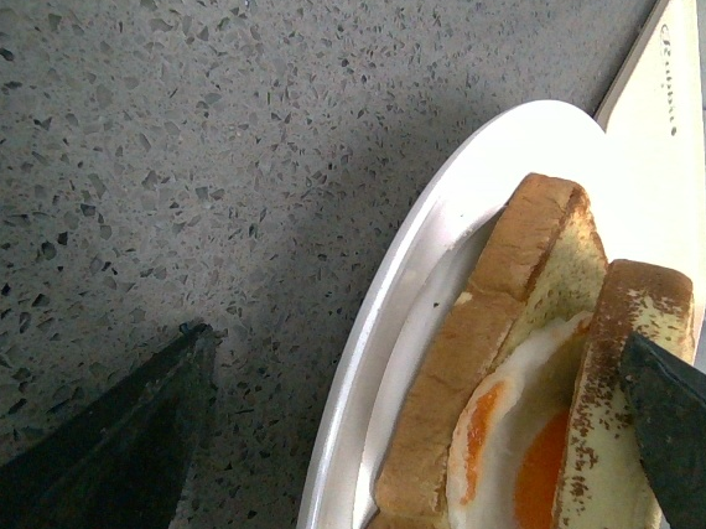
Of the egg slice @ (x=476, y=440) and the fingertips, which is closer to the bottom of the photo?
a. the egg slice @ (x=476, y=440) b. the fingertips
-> a. the egg slice @ (x=476, y=440)
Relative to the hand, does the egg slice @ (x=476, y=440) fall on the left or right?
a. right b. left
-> a. right
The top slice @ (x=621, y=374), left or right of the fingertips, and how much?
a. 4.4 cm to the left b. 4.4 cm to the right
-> b. 4.4 cm to the right
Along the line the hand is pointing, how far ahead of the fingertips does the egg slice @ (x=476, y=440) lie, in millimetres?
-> 6 mm
